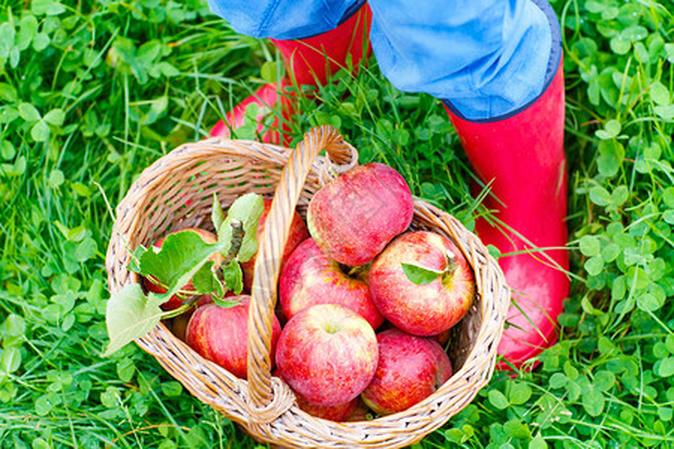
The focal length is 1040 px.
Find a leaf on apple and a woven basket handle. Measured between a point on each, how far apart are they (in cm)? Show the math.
Leaf on apple: pixel (177, 258), depth ≈ 72.8 cm
Woven basket handle: pixel (277, 246), depth ≈ 69.2 cm
Difference across the image ≈ 7.3 cm
Depth difference = 72.8 - 69.2 = 3.6 cm
Distance = sqrt(difference across the image^2 + depth difference^2) = sqrt(7.3^2 + 3.6^2) = 8.1 cm
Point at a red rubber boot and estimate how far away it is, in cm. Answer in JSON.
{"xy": [526, 214], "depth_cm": 91.0}
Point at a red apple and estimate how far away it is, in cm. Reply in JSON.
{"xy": [360, 213], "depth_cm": 78.2}
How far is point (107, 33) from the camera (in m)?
1.037
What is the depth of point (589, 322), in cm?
90.1
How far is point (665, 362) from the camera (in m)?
0.840
